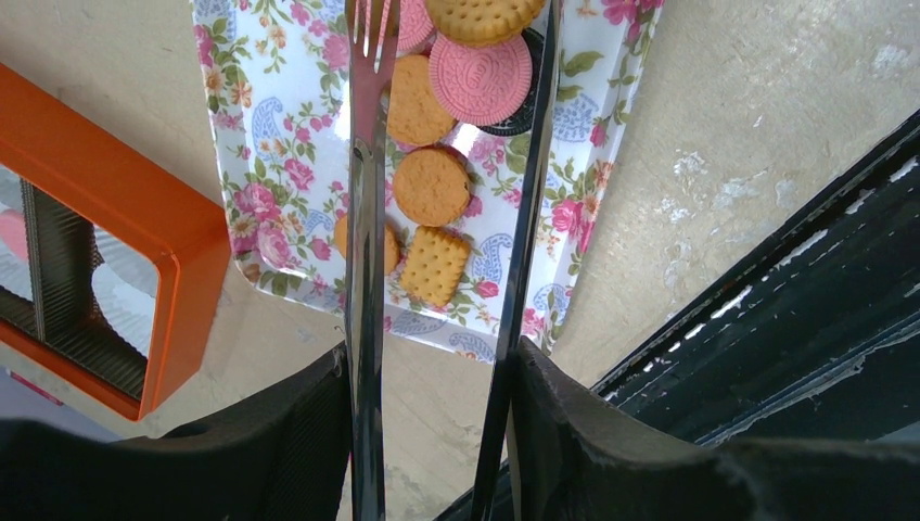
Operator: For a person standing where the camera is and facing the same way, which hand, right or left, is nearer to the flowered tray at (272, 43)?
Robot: left
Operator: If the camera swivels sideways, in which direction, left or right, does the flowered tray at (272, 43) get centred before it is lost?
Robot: left
